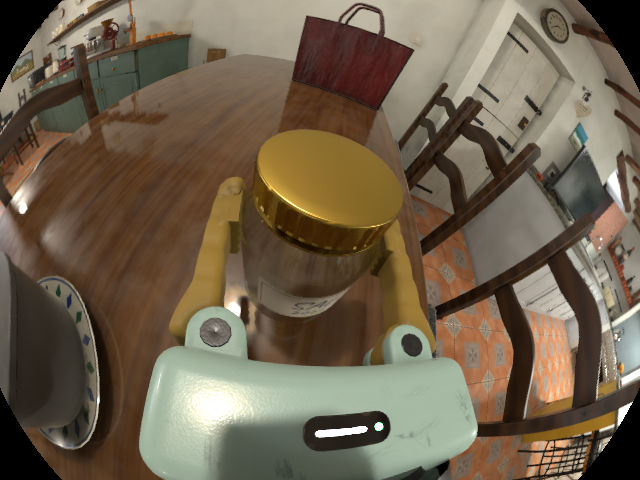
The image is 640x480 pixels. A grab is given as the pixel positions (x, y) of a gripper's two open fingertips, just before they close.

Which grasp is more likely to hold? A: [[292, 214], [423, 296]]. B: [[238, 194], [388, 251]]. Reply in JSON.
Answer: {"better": "B", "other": "finger_hits_object"}

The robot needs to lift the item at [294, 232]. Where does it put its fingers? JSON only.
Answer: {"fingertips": [[241, 184], [392, 242]]}

